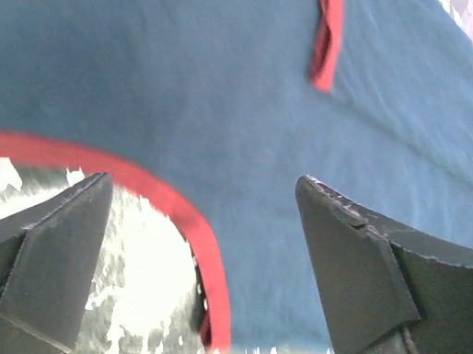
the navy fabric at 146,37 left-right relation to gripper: left
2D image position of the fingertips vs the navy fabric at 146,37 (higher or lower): lower
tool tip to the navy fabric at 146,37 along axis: 97 millimeters
